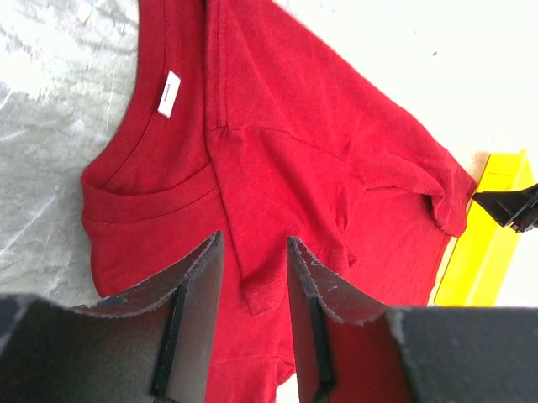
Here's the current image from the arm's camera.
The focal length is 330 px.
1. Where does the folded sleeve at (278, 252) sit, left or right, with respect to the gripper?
Easy: right.
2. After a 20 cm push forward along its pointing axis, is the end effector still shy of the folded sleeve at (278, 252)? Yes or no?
No
